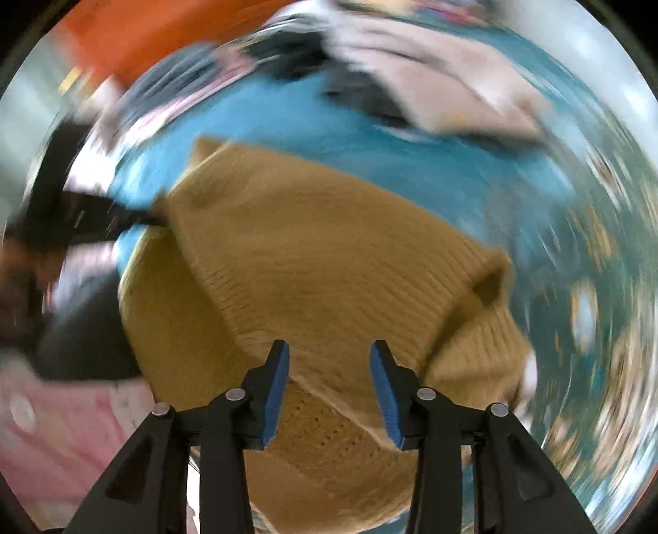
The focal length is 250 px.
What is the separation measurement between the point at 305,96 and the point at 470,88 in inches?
10.84

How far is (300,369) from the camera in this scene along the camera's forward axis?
0.522 ft

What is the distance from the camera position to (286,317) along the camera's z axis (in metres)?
0.171

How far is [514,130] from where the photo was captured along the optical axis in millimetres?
216

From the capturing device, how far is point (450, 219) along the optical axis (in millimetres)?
250

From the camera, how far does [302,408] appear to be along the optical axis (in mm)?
181

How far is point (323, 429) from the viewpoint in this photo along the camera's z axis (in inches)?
6.91

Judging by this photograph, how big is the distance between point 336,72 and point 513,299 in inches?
16.33

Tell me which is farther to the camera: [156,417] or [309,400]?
[309,400]

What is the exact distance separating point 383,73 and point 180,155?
1.147ft

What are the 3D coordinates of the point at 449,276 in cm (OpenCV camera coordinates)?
(8.6, -0.5, 16.5)

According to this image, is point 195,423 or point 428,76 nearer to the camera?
point 195,423

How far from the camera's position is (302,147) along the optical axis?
31.0 centimetres

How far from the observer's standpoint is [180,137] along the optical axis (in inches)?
14.37

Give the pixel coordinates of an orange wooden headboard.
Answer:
(144, 32)

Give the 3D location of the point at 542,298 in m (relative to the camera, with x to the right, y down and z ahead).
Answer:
(0.241, 0.018, 0.208)

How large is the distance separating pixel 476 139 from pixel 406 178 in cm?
13.8

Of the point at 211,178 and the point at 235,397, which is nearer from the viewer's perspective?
the point at 235,397
